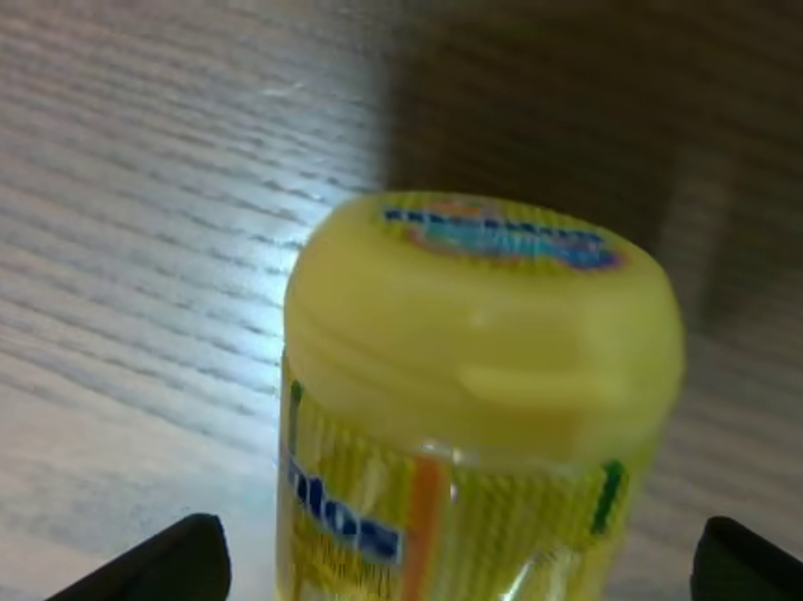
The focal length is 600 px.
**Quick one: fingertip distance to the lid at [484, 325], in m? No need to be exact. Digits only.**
0.04

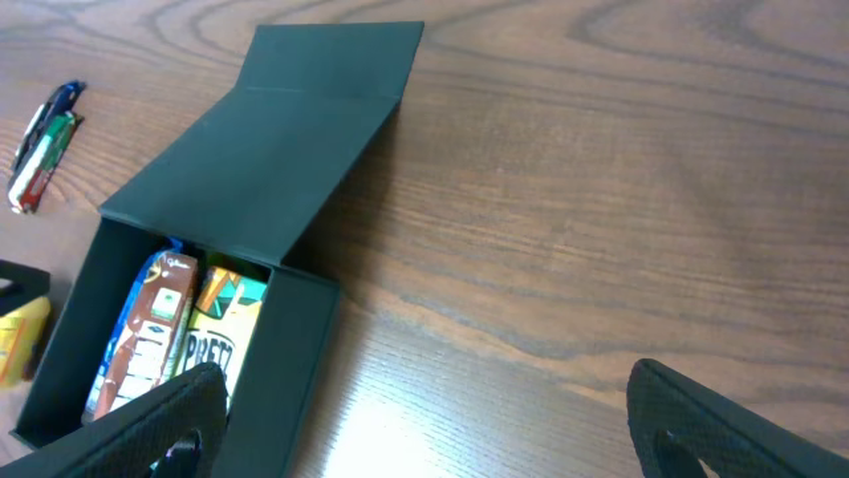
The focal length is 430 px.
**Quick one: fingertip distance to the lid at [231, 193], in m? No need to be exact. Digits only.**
0.29

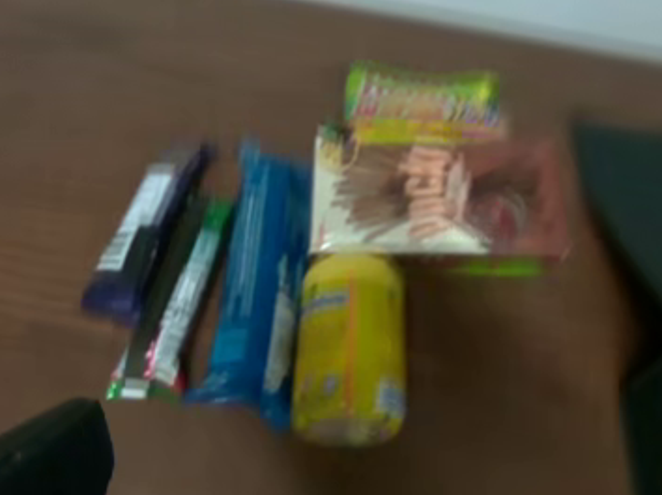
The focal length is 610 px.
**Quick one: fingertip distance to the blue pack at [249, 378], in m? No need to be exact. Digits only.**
0.22

